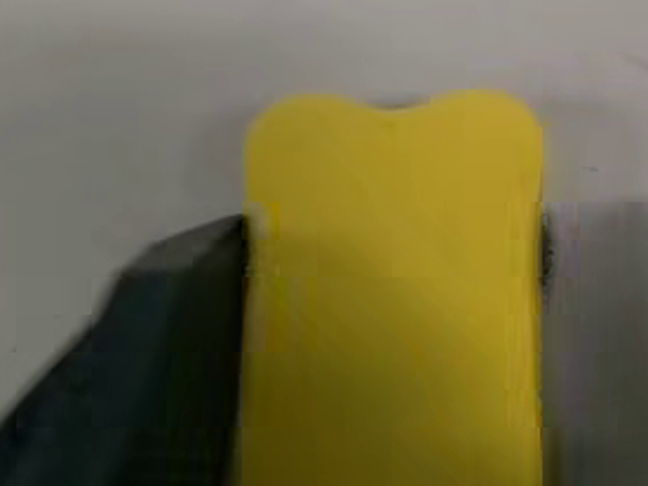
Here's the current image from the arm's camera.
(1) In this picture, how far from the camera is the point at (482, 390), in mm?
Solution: Close to 91 mm.
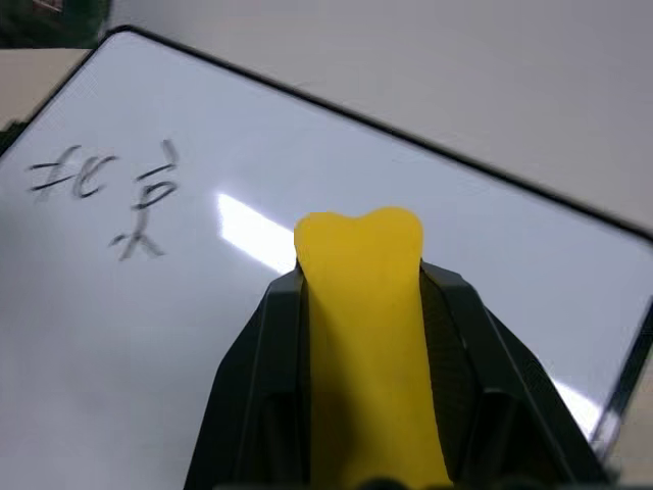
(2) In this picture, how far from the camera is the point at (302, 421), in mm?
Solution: Close to 63 mm.
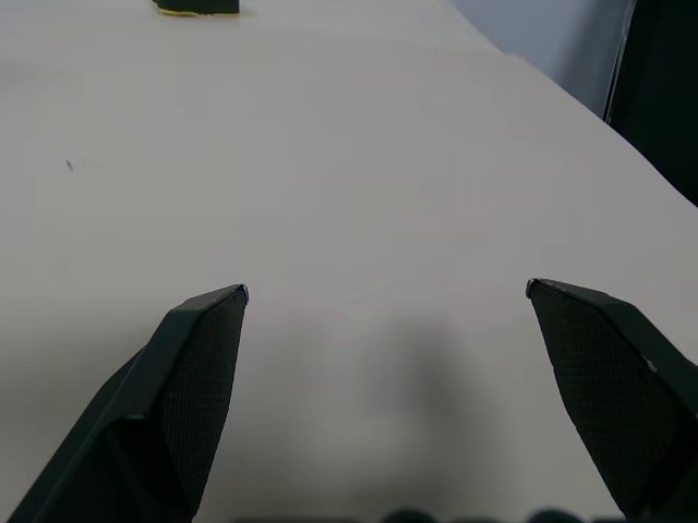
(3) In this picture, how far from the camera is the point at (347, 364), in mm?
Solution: Close to 129 mm.
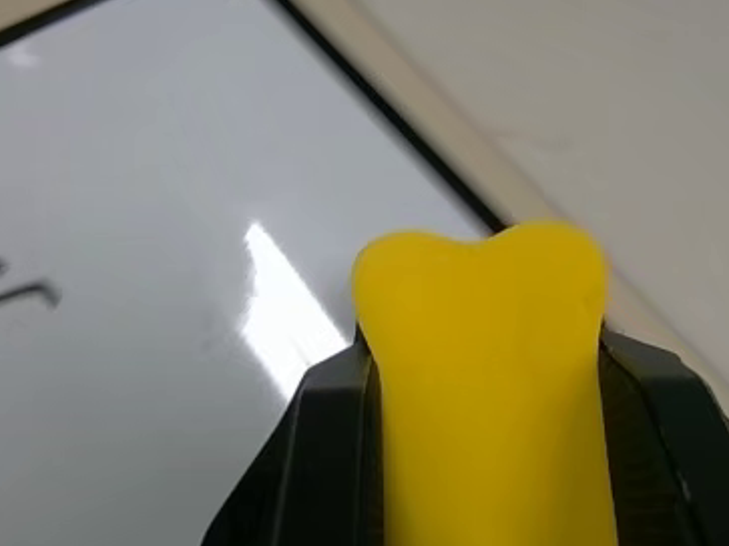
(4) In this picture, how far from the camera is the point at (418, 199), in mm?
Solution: Close to 141 mm.
